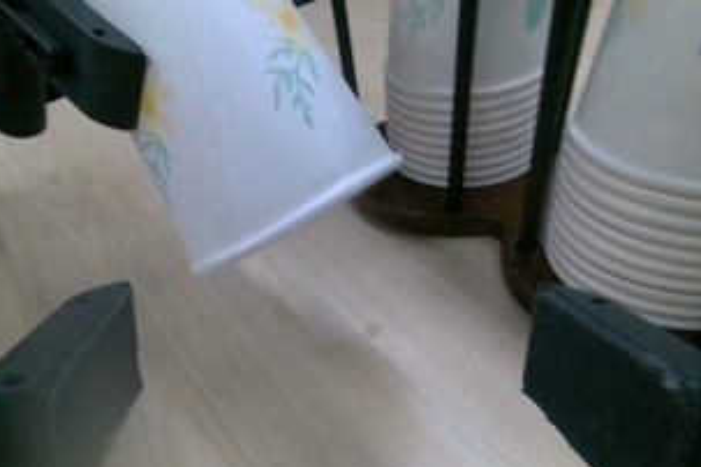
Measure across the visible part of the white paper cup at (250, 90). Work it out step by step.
True span ≈ 5.4 cm
Endpoints: (135, 142), (327, 56)
Span in the image = √((327 − 135)² + (142 − 56)²) = 210 px
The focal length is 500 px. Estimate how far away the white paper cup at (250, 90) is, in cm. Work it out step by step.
Depth = focal length × true span / span in the image = 500 × 5.4 / 210 = 12.9 cm
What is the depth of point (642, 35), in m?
0.12
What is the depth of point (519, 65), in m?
0.19
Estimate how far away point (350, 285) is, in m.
0.21
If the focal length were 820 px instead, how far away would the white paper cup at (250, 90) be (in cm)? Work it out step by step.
Depth = focal length × true span / span in the image = 820 × 5.4 / 210 = 21.1 cm
